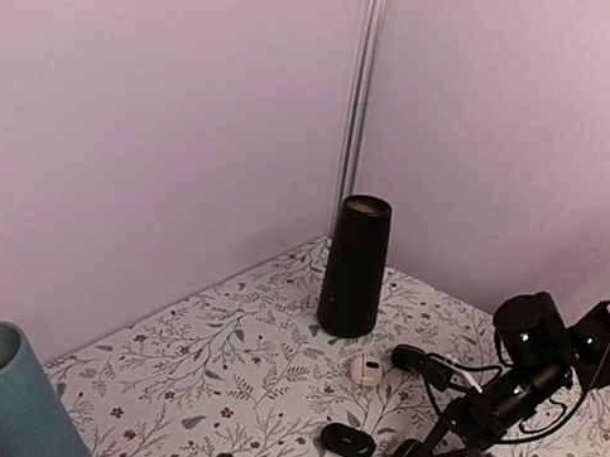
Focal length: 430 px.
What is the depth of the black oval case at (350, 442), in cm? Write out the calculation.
Actual size ≈ 6.5 cm
Opposite edges: (320, 432), (373, 451)
Size in the image = √((373 - 320)² + (451 - 432)²) = 56 px
Distance = focal length × actual size / size in the image = 430 × 6.5 / 56 = 49.9 cm
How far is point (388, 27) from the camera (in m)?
0.79
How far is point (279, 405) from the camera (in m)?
0.53
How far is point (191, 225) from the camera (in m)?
0.65
